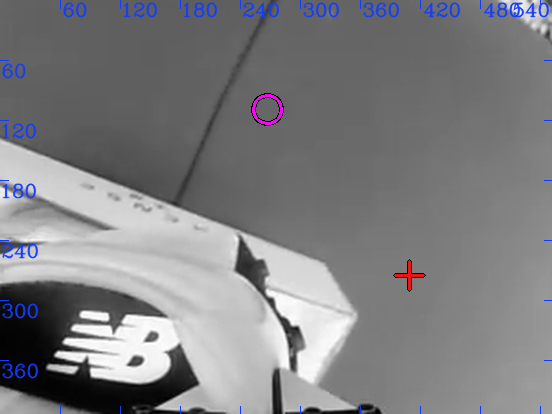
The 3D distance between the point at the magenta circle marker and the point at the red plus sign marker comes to 24 cm.
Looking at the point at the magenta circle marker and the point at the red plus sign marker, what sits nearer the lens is the point at the magenta circle marker.
